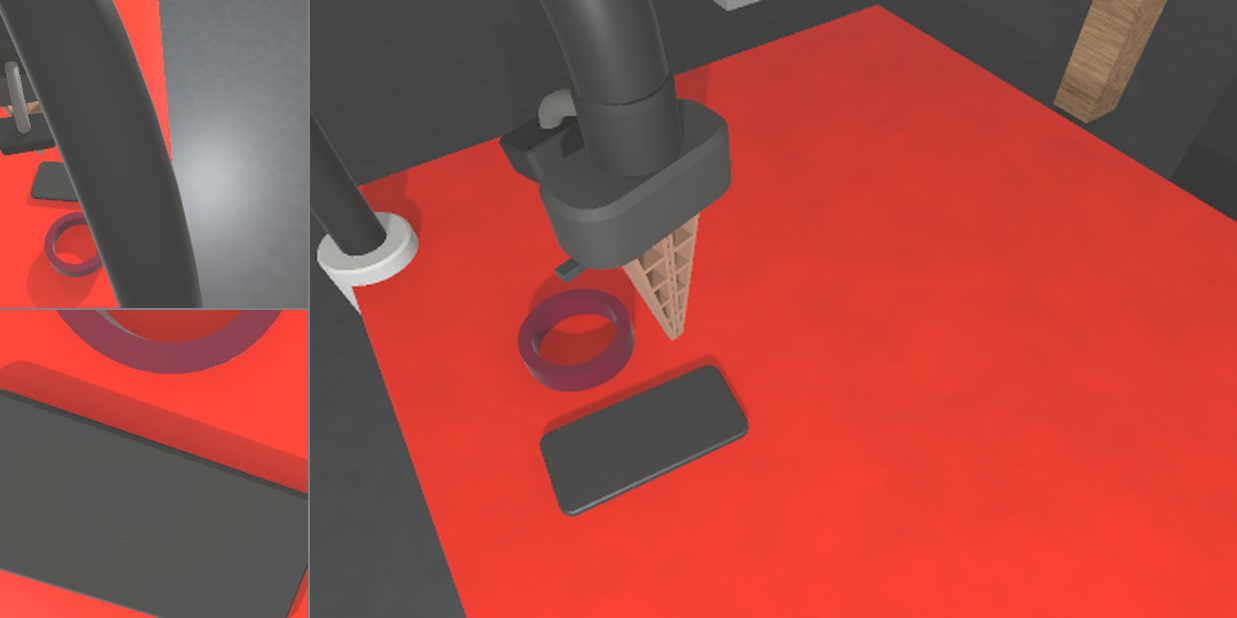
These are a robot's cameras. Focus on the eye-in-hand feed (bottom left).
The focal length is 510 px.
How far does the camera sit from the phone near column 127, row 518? 9.1 inches
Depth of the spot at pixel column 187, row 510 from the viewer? 8.9 inches
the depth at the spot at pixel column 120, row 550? 9.2 inches
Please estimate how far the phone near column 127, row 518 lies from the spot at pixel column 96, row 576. 1.2 inches
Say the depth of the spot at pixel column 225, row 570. 9.0 inches
